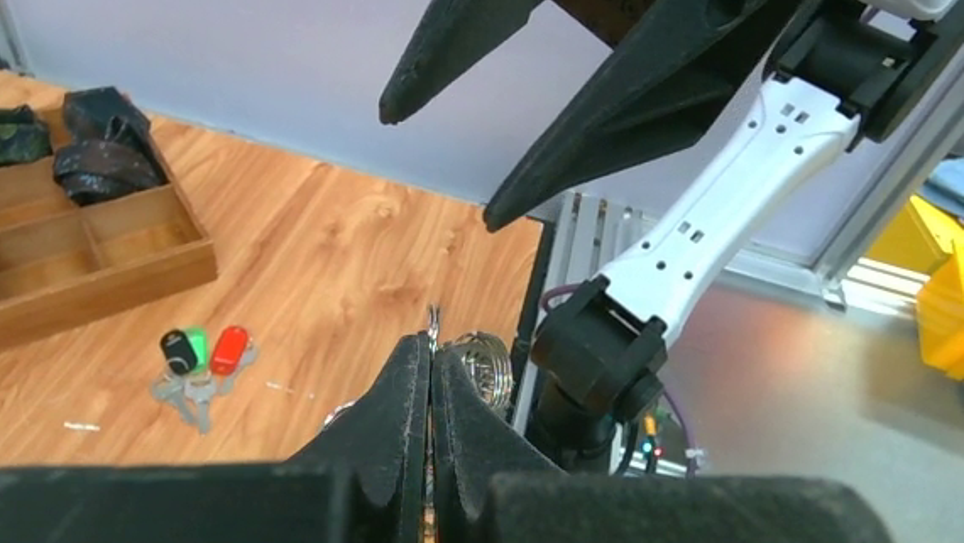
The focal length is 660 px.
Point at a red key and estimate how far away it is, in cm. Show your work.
Location: (232, 342)
Endpoints: (216, 375), (240, 326)
Size in the image = √((240 − 216)² + (375 − 326)²) = 55 px
True size ≈ 4.6 cm
Distance from the camera = focal length × true size / size in the image = 660 × 4.6 / 55 = 55.2 cm
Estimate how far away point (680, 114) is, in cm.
19.9
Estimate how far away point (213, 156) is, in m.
0.728
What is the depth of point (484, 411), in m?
0.101
